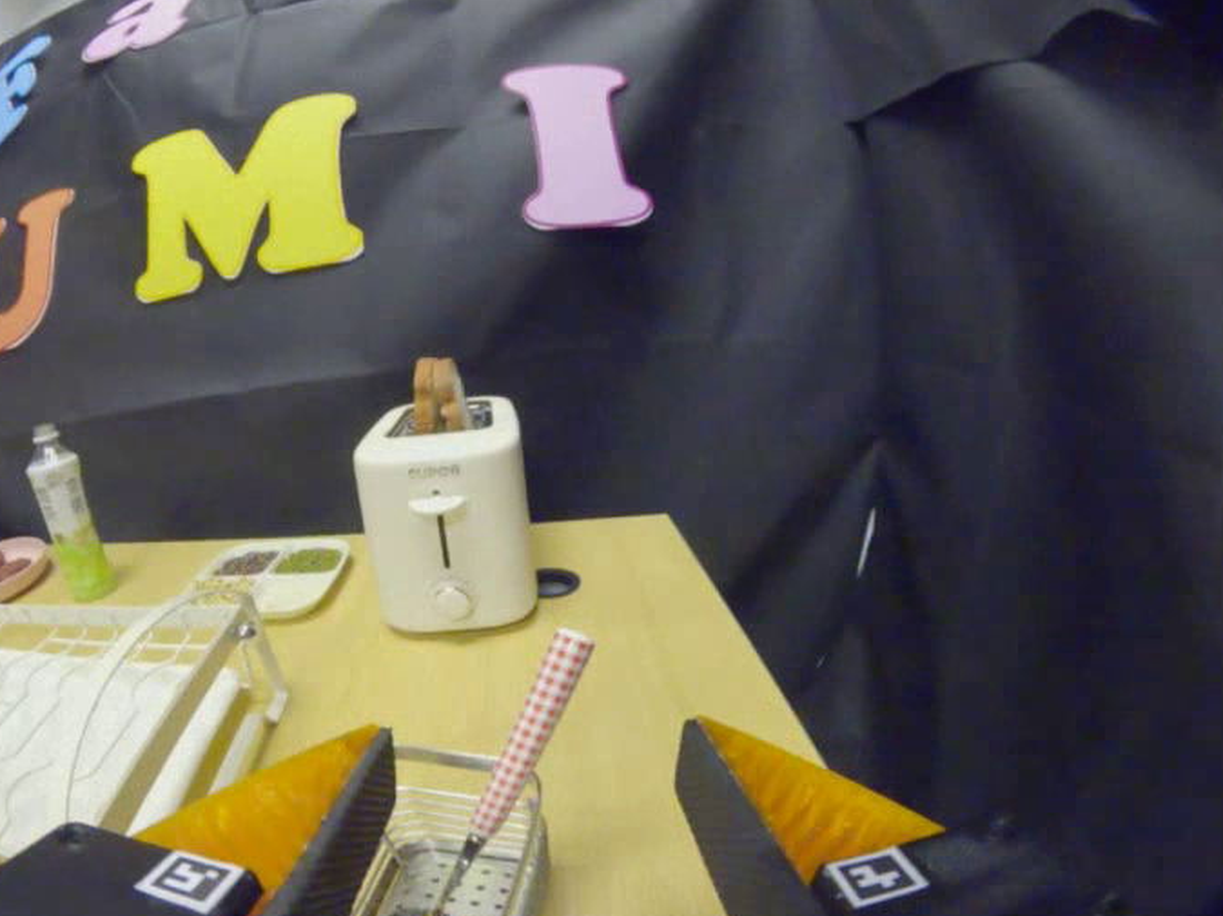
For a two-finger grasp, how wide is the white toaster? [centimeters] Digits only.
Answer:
11.3
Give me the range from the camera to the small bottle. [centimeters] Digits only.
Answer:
42.4
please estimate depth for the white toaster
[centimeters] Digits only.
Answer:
37.7
